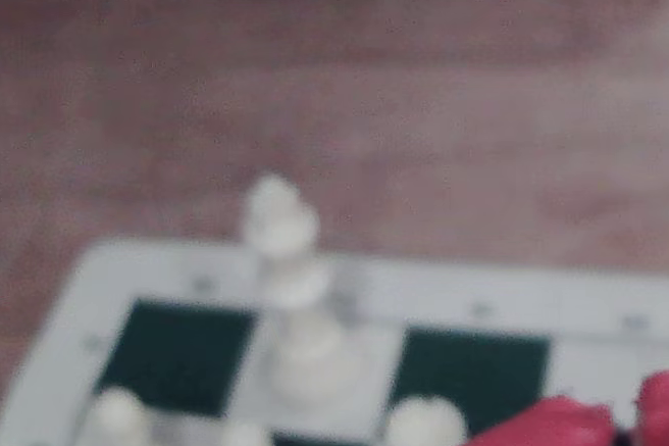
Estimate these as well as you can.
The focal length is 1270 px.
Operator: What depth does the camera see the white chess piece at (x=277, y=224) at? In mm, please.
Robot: 265 millimetres.
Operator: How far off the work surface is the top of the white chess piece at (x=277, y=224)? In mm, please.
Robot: 62 millimetres.
